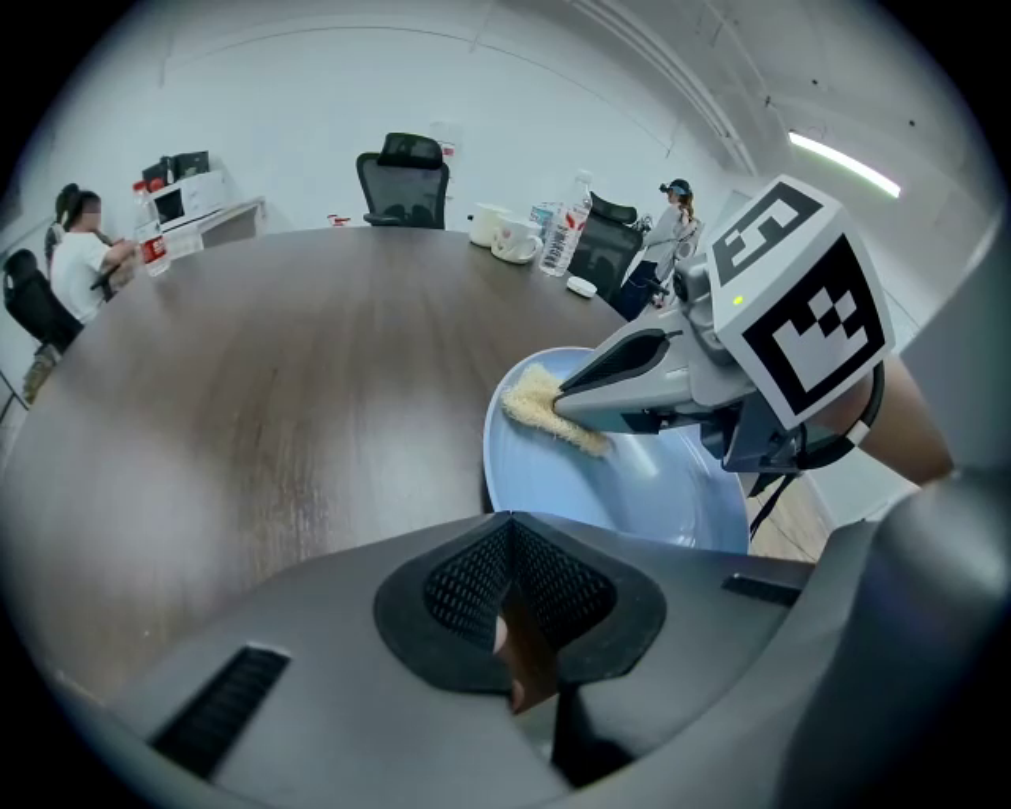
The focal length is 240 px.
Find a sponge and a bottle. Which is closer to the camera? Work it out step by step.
Sponge: at (552, 414), depth ≈ 17.9 cm
Bottle: at (552, 236), depth ≈ 45.4 cm
Depths: 17.9 < 45.4
Closer: sponge
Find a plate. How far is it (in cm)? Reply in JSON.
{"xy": [632, 474], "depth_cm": 18.5}
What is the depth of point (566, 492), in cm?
16.2
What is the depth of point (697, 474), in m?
0.19
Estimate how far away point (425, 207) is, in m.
1.15
